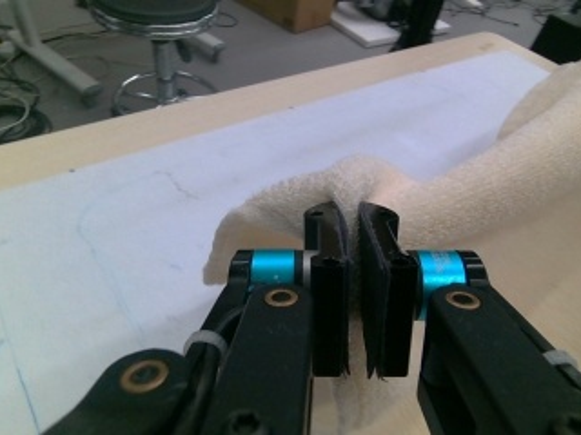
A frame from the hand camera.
[INFO] depth reading for point x=31, y=28 (inches): 60
[INFO] point x=487, y=218 z distance from camera (inches): 6
[INFO] range to point x=512, y=174 (inches): 6
